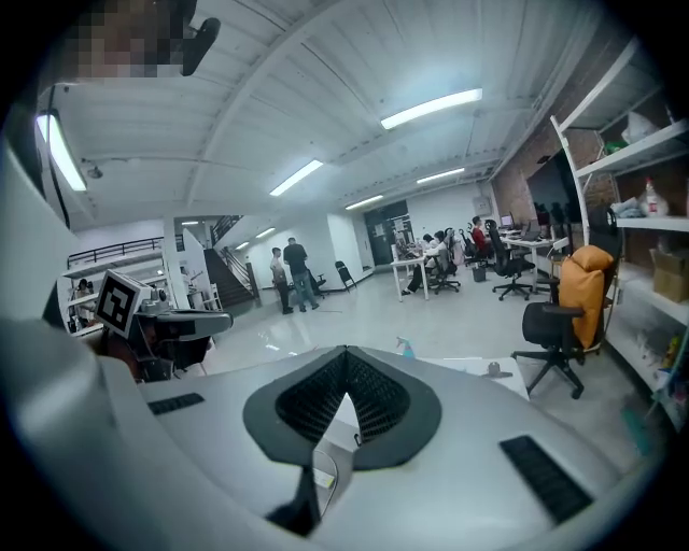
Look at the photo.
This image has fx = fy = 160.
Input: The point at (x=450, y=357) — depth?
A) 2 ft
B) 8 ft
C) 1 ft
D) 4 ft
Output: D) 4 ft
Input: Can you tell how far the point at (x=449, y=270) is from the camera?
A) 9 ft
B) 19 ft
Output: A) 9 ft
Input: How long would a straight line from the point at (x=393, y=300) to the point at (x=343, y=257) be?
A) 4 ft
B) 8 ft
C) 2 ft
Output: B) 8 ft
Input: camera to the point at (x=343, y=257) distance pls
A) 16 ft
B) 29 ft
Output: A) 16 ft
